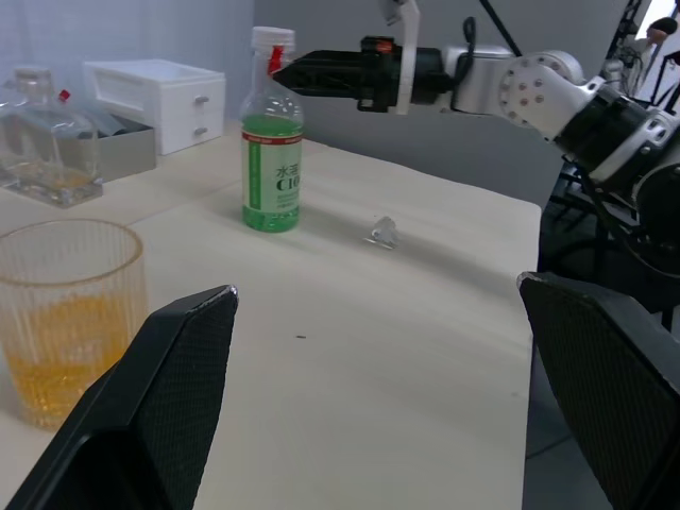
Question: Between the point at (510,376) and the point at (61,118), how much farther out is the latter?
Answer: approximately 107 millimeters

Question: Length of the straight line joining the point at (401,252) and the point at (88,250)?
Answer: approximately 310 millimeters

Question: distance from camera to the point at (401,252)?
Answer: approximately 464 millimeters

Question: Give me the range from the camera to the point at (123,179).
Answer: approximately 520 millimeters

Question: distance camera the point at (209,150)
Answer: approximately 665 millimeters

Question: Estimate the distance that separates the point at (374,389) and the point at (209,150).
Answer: approximately 510 millimeters

